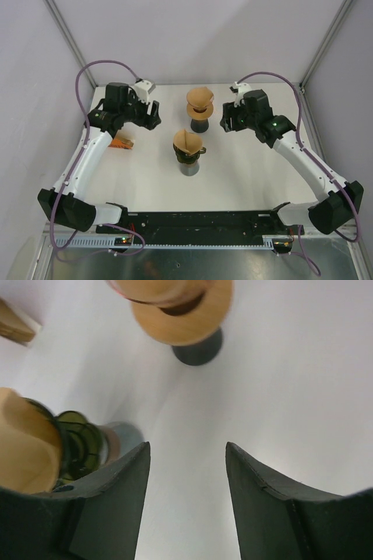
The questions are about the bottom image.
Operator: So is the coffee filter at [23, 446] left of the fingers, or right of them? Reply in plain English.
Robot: Looks like left.
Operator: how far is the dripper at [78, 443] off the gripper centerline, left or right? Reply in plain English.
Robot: 120 mm left, more or less.
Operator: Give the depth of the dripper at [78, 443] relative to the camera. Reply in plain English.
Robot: 259 mm, roughly.
